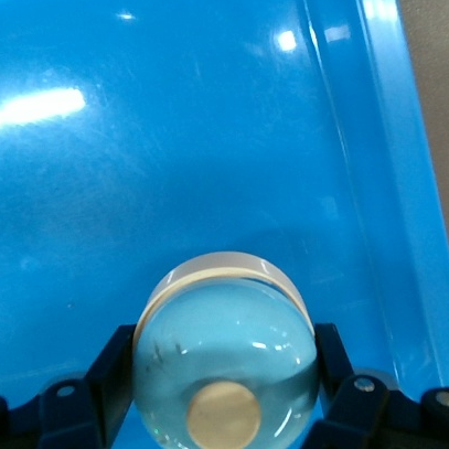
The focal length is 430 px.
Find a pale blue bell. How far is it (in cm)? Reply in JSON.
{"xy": [225, 362], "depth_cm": 11.7}
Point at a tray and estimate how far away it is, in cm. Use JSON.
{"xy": [119, 118], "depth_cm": 17.3}
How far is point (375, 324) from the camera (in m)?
0.19
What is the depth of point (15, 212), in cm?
18.2
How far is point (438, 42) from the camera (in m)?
0.17
